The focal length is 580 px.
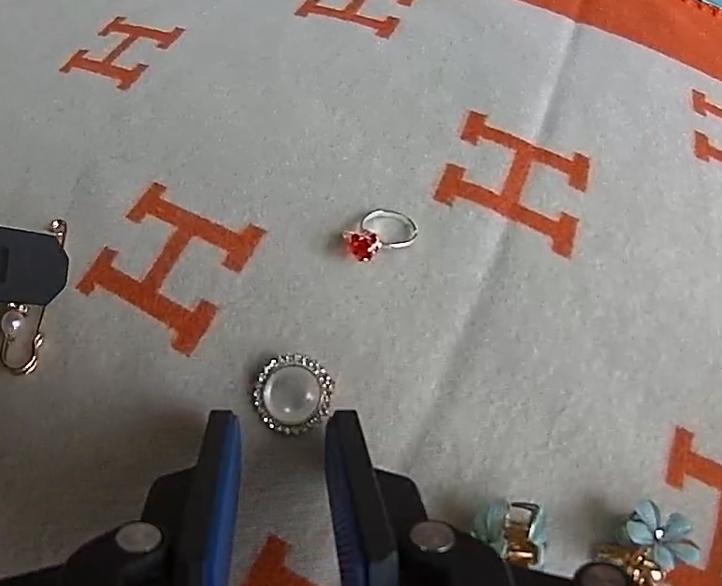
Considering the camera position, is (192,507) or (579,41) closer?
(192,507)

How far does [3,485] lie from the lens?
0.411 ft

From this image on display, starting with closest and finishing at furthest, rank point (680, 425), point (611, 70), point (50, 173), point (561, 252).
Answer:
1. point (680, 425)
2. point (561, 252)
3. point (50, 173)
4. point (611, 70)

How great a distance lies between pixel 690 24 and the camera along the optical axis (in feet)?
0.756

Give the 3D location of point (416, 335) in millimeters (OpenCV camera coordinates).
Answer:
(15, 11, 149)

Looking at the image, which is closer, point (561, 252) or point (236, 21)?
point (561, 252)

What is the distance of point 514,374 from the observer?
0.469 feet

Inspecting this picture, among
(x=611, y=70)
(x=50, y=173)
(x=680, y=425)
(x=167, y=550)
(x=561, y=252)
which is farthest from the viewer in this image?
(x=611, y=70)

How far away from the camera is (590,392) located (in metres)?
0.140

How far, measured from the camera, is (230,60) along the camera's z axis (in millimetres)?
210

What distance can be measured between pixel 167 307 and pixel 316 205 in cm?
5.4

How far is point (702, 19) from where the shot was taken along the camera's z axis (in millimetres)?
234

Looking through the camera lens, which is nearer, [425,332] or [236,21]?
[425,332]

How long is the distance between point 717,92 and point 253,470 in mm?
235

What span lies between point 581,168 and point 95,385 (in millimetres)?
164

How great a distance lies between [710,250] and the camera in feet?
0.532

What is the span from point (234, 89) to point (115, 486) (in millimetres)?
145

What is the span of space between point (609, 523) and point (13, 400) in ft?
0.529

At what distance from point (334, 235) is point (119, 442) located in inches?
3.26

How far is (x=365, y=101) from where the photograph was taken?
0.639 feet

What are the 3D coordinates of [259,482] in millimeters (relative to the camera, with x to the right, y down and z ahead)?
(-23, 45, 129)

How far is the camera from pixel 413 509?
9.4 cm

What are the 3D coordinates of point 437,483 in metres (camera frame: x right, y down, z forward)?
(0.019, 0.045, 0.129)
